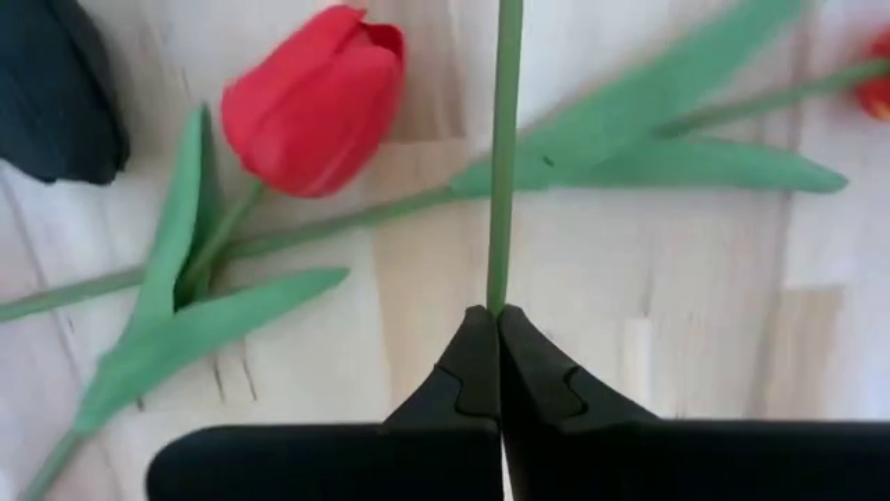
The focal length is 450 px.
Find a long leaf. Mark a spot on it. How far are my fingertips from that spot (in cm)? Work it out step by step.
Where the fingertips would meet: pixel (495, 330), depth ≈ 10.9 cm
Long leaf: pixel (214, 322), depth ≈ 13.9 cm
Ahead = object depth - fingertip depth = 13.9 - 10.9 = 3.0 cm
Right of the fingertips ≈ -8.4 cm
Down from the fingertips ≈ 0.3 cm
Straight-line distance = √(ahead² + right² + down²) = √(3.0² + (-8.4)² + 0.3²) = 8.9 cm
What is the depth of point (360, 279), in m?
0.139
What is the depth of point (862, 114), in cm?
13.5
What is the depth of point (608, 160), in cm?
13.3
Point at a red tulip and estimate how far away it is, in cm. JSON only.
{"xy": [310, 106], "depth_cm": 10.4}
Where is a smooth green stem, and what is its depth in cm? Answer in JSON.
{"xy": [66, 447], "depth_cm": 14.8}
